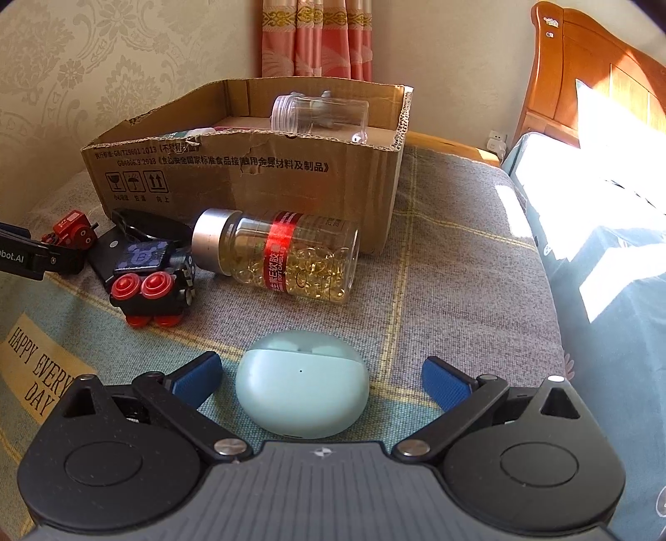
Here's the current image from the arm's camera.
Prompt: Point to a mint-green earbud case, then give the depth in centimetres.
Response: (301,384), 12 centimeters

Prompt: Locate the cardboard box with one point.
Response: (249,178)

